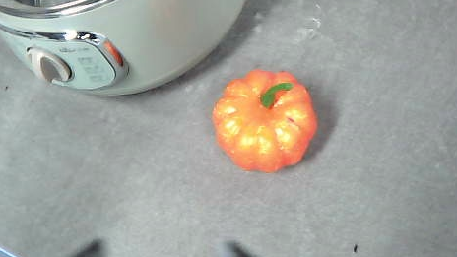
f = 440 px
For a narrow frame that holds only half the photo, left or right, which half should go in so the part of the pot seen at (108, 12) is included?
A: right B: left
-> B: left
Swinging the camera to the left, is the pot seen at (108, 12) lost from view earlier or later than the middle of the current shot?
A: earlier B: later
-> B: later
